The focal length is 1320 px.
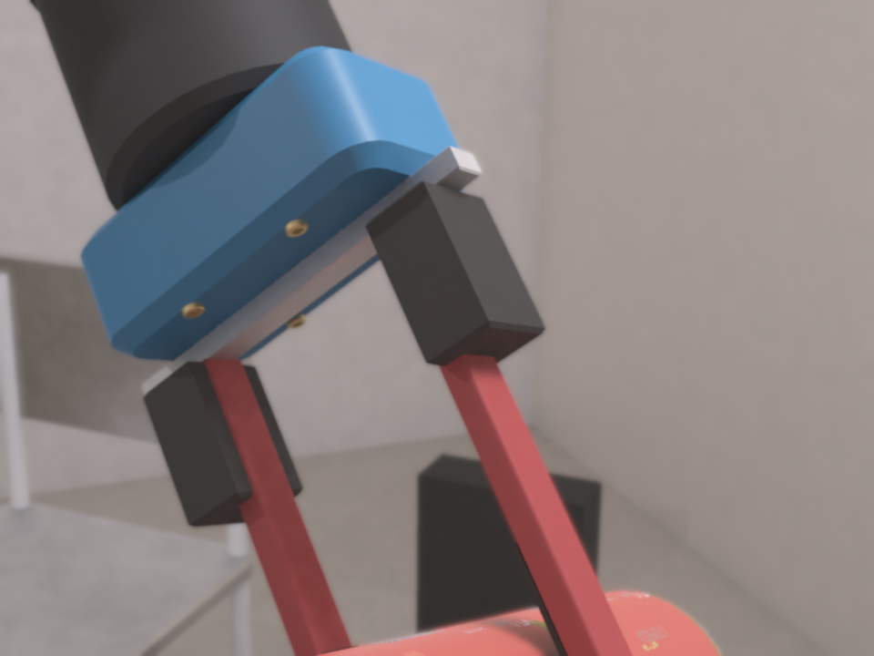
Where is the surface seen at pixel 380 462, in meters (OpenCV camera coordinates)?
(-0.145, 0.341, 3.347)

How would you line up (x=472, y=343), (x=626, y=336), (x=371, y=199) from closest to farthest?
(x=472, y=343), (x=371, y=199), (x=626, y=336)

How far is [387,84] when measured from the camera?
0.941ft

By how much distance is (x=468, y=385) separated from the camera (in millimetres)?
267

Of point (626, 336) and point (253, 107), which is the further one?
point (626, 336)

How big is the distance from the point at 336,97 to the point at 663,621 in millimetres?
137

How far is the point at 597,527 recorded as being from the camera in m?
1.571

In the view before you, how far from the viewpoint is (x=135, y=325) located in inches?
11.76

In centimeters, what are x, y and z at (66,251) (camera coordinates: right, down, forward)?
(-84.9, -17.6, 301.2)

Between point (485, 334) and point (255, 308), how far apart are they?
66mm

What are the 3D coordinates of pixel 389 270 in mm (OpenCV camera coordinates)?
(-10, -12, 273)

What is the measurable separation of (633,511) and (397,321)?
776mm

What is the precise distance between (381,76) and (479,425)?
8.0 centimetres

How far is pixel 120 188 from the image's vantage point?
30.1 cm

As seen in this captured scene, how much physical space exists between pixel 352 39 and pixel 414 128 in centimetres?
292.2

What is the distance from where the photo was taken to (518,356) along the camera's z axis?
11.617 ft

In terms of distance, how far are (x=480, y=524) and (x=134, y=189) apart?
1.297 metres

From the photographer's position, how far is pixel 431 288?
0.876ft

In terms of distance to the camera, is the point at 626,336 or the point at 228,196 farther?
the point at 626,336

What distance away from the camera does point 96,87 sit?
0.297 metres

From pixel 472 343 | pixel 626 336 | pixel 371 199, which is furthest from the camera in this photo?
pixel 626 336

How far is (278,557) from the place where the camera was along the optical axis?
29.2 centimetres
